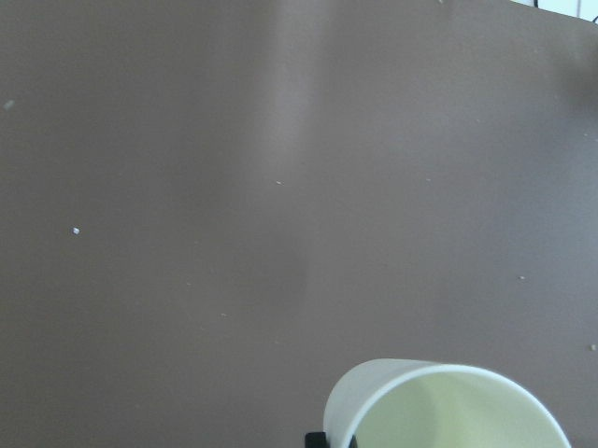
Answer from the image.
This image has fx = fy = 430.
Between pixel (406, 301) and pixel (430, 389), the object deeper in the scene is pixel (406, 301).
